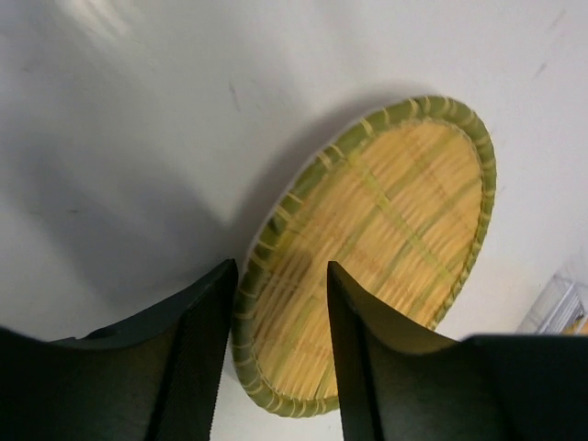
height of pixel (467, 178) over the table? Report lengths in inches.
Its height is 0.6 in.
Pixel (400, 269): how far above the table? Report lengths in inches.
Its height is 0.6 in.
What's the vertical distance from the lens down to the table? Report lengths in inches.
It's 4.4 in up.
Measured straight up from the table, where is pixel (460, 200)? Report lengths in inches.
Its height is 0.6 in.
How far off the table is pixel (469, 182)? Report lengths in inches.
It's 0.6 in up.
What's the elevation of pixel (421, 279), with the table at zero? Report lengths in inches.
It's 0.7 in up.
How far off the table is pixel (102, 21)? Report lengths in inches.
Its height is 0.0 in.
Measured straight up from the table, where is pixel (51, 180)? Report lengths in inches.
It's 0.0 in up.
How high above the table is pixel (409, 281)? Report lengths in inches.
Its height is 0.7 in.
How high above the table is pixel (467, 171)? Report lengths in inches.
It's 0.6 in up.
